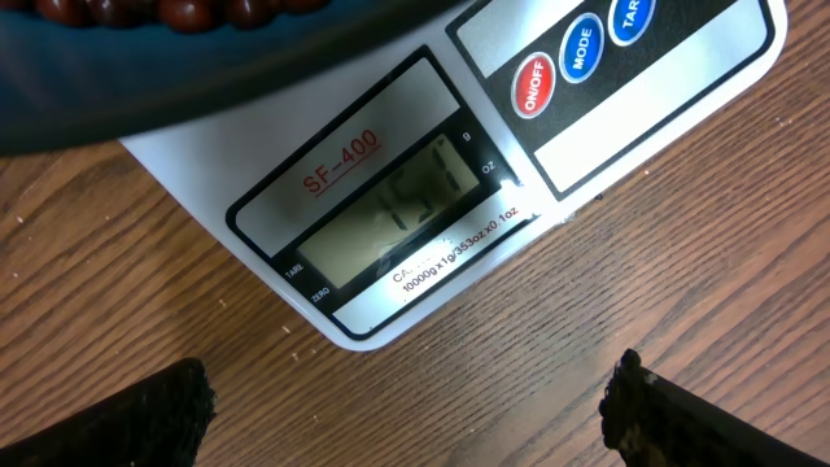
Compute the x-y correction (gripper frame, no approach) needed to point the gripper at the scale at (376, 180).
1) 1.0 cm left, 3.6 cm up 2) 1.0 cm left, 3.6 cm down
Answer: 1
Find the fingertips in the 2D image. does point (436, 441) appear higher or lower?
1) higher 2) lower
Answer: 2
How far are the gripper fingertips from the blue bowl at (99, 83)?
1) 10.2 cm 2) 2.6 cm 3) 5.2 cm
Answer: 1
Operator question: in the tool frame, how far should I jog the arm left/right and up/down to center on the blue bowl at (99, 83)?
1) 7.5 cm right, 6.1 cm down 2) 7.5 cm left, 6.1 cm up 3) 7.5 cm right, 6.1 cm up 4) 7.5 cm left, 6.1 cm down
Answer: 2
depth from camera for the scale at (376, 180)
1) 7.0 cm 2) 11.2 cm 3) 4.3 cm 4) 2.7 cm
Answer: 2
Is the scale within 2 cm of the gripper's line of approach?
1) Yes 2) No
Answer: 2
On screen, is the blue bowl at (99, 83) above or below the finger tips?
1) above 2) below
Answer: 1
